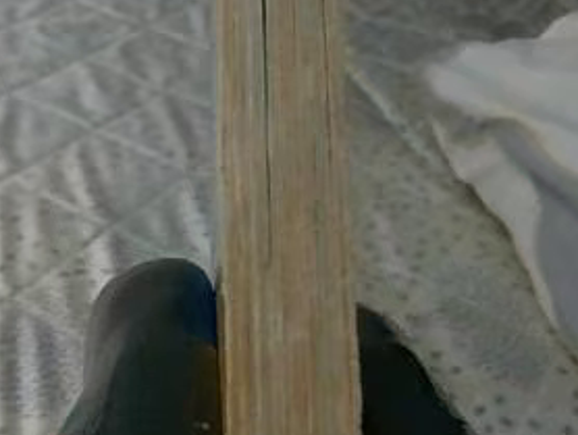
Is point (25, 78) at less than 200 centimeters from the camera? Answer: yes
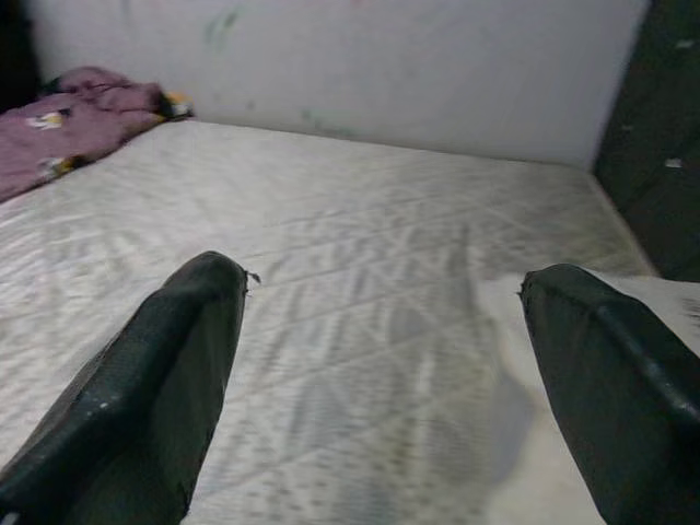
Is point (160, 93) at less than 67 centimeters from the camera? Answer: no
